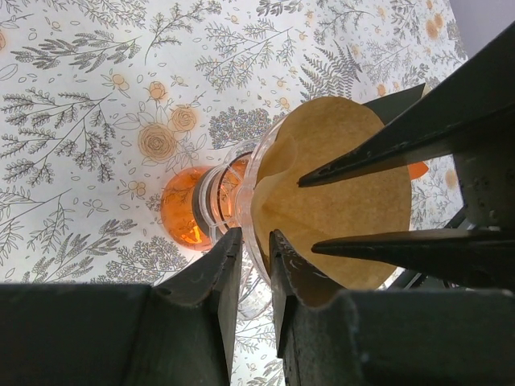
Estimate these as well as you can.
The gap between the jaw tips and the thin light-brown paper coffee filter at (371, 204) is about 80 millimeters.
